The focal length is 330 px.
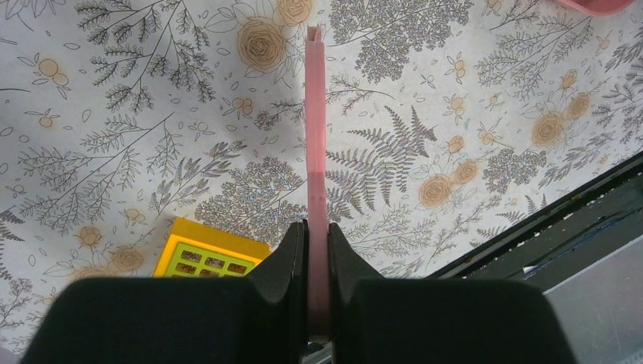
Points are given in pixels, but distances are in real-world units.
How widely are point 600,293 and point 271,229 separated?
0.56 metres

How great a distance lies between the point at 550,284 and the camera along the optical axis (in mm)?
488

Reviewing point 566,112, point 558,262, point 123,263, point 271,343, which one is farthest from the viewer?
point 558,262

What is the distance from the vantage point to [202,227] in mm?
317

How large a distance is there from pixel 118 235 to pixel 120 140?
94mm

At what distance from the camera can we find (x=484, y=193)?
0.39m

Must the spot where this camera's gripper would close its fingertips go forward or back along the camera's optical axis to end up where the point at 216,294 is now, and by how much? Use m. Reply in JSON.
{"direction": "back", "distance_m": 0.116}

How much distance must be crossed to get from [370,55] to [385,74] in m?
0.02

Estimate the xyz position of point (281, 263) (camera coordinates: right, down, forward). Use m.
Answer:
(-0.012, 0.022, 0.093)

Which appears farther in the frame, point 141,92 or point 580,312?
point 580,312

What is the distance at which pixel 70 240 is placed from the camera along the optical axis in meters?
0.30

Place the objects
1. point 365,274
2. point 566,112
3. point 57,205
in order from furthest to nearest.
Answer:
1. point 566,112
2. point 57,205
3. point 365,274

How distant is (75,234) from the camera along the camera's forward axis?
0.30 metres

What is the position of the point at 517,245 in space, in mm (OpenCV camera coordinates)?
(264, 81, 439)

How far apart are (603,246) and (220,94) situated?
1.858 feet

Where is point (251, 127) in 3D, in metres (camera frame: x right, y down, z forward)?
(-0.064, -0.052, 0.292)

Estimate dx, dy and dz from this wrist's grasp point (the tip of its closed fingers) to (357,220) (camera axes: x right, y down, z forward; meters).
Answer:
(0.040, 0.020, 0.211)

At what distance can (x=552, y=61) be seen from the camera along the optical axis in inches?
13.15

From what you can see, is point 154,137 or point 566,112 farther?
point 566,112

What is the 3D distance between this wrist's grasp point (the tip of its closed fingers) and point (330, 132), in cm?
17.6

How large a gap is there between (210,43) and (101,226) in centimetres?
19.4

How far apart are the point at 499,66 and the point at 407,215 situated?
7.09 inches

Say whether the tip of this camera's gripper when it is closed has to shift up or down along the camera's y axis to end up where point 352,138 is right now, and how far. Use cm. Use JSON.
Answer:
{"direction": "up", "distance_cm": 6.5}

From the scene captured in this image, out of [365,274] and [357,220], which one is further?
[357,220]

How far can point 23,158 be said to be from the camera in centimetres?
26.1

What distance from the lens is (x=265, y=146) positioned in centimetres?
30.3

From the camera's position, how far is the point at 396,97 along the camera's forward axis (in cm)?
31.2
